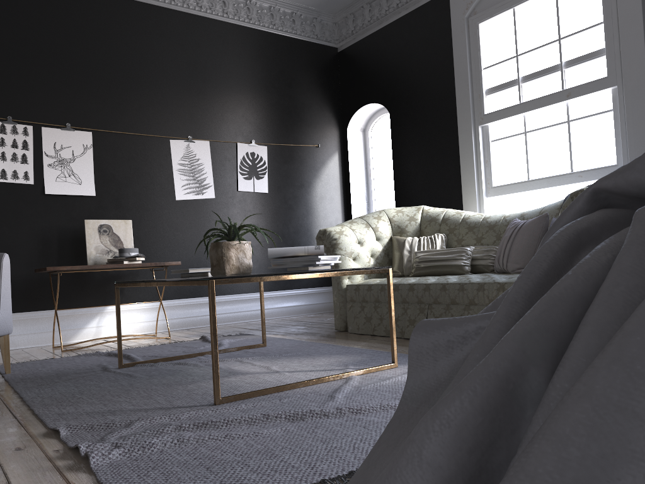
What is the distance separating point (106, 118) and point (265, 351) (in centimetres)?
322

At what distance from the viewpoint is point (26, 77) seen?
5.27 m

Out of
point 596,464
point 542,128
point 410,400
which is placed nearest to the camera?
point 596,464

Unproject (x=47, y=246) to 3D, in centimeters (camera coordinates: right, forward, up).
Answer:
(-261, 529, 7)

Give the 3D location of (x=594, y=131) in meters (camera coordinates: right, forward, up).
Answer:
(2.30, 4.73, 1.03)

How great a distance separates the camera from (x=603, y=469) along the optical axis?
394 millimetres

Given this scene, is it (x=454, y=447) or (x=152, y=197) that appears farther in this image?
(x=152, y=197)

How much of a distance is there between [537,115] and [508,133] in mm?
340

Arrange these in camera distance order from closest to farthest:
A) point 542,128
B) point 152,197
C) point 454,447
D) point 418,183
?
point 454,447 → point 542,128 → point 152,197 → point 418,183

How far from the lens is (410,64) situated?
6.46 meters

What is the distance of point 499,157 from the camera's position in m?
5.49

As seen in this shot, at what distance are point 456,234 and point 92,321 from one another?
360 centimetres

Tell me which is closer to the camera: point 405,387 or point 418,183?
point 405,387

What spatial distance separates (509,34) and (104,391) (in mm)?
4683

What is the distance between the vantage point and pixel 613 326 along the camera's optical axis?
0.48 metres

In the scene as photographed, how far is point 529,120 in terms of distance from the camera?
522 cm

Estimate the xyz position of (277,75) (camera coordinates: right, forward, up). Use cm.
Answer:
(-56, 694, 220)

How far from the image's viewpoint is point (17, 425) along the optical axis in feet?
7.62

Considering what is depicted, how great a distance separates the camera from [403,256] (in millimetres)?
5014

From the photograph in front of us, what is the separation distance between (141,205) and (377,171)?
124 inches

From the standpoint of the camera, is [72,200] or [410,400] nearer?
[410,400]

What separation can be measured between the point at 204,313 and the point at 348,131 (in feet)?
10.2

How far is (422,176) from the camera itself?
20.9 feet
